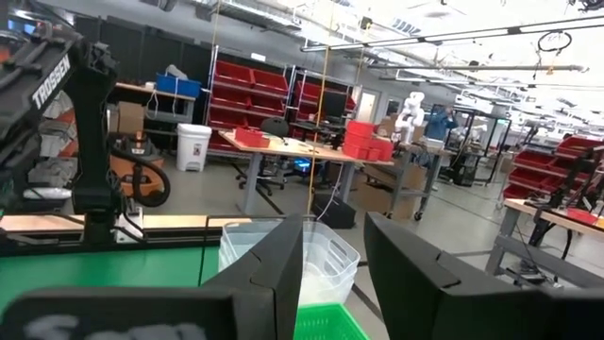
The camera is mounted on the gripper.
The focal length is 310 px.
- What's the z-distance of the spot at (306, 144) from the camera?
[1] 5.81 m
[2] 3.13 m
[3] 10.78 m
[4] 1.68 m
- 2
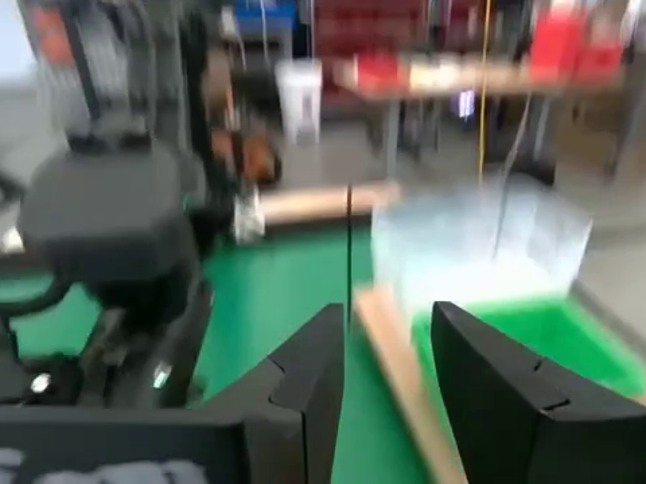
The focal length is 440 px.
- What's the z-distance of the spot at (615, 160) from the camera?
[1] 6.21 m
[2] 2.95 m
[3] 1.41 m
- 2
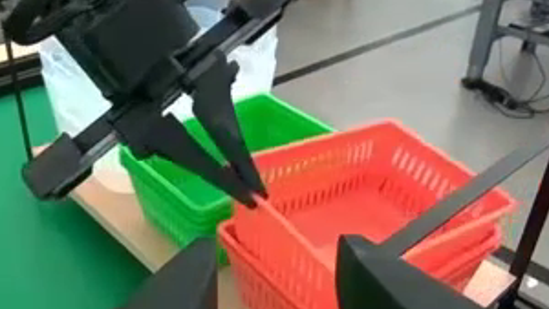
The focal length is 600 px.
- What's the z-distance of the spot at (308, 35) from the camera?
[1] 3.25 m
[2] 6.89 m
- 1
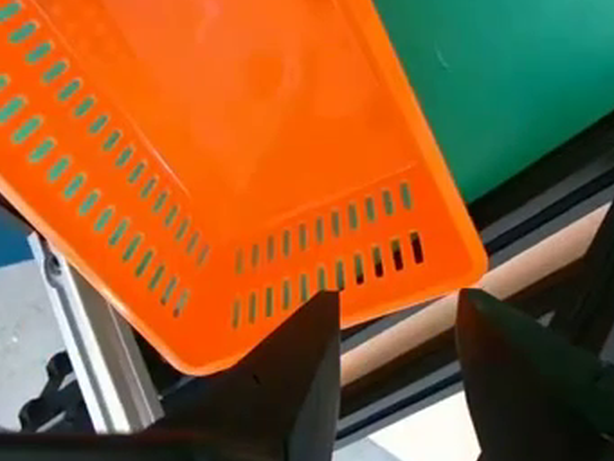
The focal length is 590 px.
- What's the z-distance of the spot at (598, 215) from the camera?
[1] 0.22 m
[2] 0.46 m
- 1
